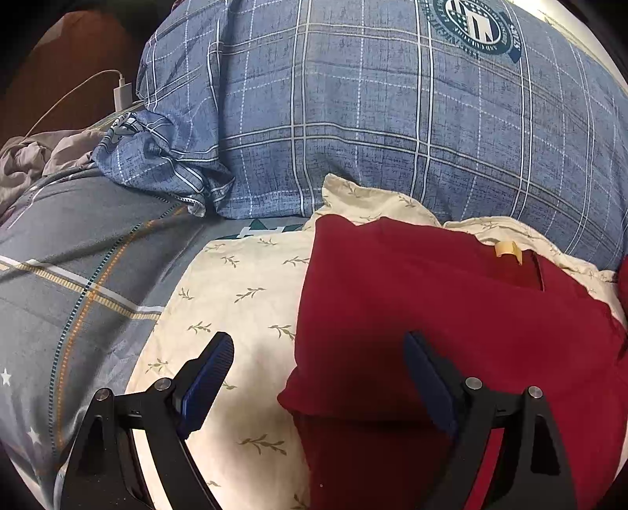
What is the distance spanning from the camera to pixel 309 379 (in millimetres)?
128

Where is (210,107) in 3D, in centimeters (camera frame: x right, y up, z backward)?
(-13.8, 20.7, -23.9)

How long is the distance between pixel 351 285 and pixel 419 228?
0.393 feet

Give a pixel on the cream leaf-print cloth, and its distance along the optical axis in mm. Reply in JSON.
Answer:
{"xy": [243, 298], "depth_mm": 196}

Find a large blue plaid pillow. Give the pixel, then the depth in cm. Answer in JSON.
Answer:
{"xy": [373, 118], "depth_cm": 23.8}

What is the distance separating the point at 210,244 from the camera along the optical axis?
0.912 ft

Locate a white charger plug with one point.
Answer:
(123, 94)

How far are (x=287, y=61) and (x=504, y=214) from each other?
350 millimetres

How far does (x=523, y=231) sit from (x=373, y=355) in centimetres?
28.4

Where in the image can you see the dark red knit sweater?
[451,314]

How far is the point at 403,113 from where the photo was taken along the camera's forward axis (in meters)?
0.229

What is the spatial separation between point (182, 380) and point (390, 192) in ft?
0.911

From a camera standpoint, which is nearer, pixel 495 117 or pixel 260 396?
pixel 260 396

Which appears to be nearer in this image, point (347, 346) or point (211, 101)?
point (347, 346)

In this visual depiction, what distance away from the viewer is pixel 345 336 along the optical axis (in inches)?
5.47

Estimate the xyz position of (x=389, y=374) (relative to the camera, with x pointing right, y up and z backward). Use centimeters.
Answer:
(4.0, -5.8, -11.9)

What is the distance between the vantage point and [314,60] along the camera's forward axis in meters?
0.217

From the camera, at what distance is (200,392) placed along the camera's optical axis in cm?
7.3

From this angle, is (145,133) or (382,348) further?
(145,133)

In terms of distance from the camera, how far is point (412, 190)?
0.270 meters

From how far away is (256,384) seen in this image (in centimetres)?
14.0
